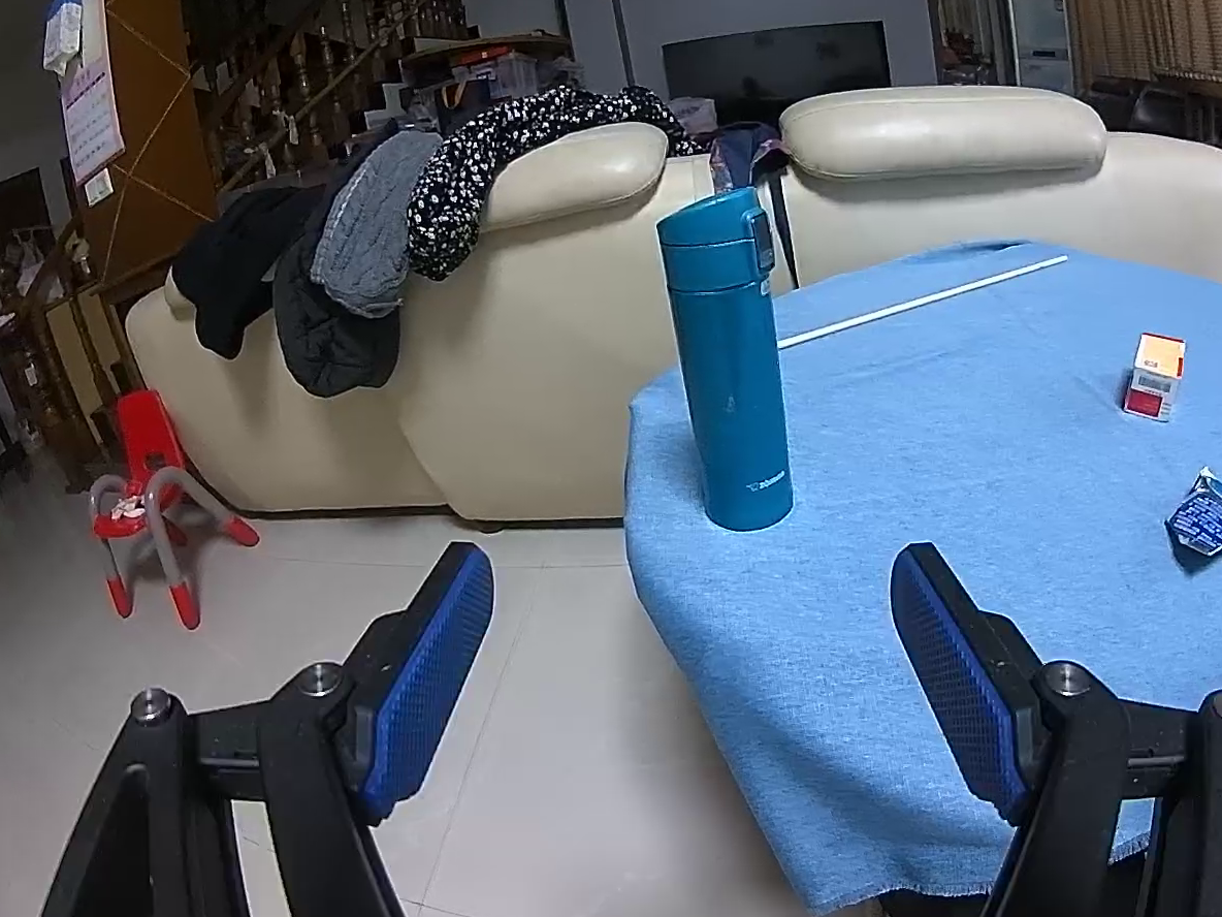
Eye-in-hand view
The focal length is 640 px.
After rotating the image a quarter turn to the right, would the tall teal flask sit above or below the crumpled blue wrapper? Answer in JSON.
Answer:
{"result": "above"}
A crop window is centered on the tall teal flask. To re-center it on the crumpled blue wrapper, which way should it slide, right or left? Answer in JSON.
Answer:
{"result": "right"}
